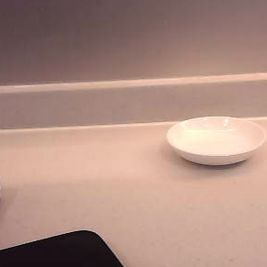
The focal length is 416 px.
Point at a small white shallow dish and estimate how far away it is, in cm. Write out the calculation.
Pixel: (216, 138)
Opposite edges: (166, 141), (265, 141)
Size in pixels = 265 - 166 = 99 px
Real size: about 9.8 cm
Distance = focal length * real size / size in pixels = 416 * 9.8 / 99 = 41.2 cm
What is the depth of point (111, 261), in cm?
27.0
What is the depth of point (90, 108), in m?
0.512
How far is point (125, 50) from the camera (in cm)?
49.7
